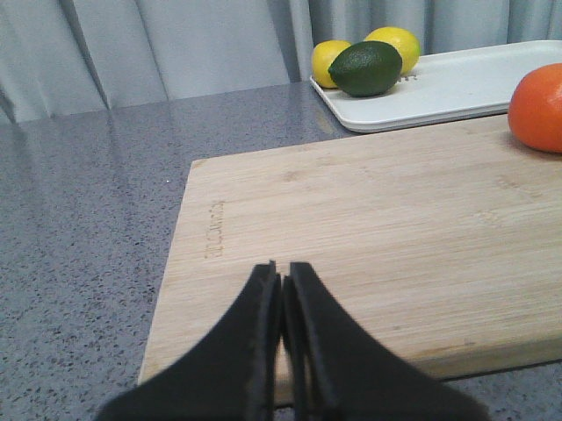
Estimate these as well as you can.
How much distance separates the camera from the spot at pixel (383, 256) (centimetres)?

It's roughly 21.7 centimetres from the lens.

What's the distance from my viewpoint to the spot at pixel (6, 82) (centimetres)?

61.7 centimetres, roughly.

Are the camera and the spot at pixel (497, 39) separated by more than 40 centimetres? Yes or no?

Yes

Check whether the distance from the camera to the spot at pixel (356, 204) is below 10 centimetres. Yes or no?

No

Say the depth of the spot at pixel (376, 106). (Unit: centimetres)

I'd say 49.2 centimetres.

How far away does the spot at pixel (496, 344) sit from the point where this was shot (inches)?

6.4 inches or so.

